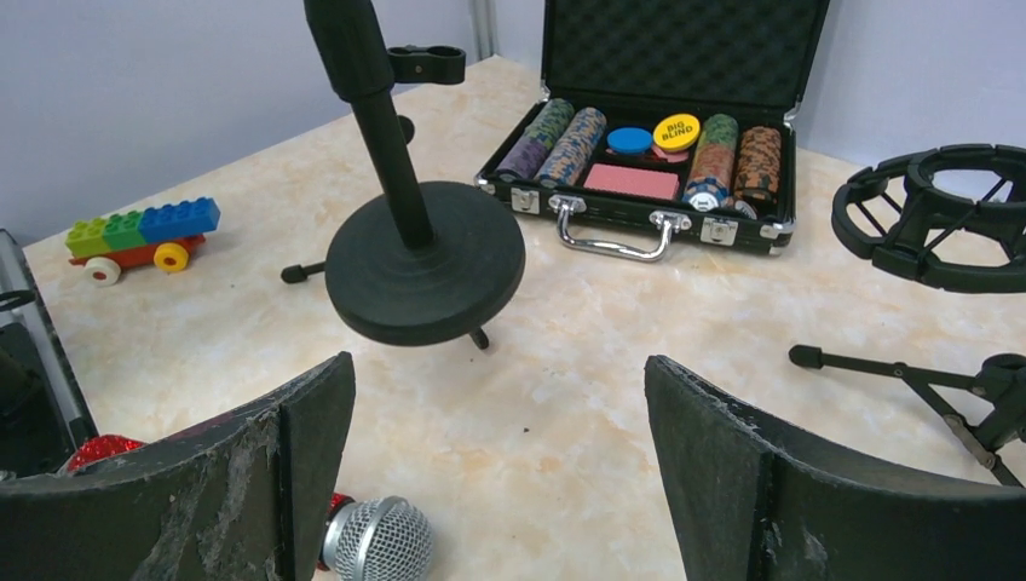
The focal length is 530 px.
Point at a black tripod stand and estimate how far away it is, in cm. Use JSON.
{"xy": [934, 211], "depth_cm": 20.9}
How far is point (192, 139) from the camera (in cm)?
67.0
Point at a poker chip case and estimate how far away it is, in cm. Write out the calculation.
Pixel: (653, 59)
Edge pixels: (511, 130), (794, 130)
Apparent size = 794 - 511 = 283 px
Real size ≈ 30.9 cm
Depth = focal length * real size / apparent size = 530 * 30.9 / 283 = 57.9 cm
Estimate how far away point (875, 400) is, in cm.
35.3
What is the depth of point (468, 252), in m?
0.273
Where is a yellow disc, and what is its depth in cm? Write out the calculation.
Pixel: (674, 133)
Edge pixels: (653, 133), (698, 133)
Apparent size = 698 - 653 = 45 px
Real size ≈ 4.8 cm
Depth = focal length * real size / apparent size = 530 * 4.8 / 45 = 56.5 cm
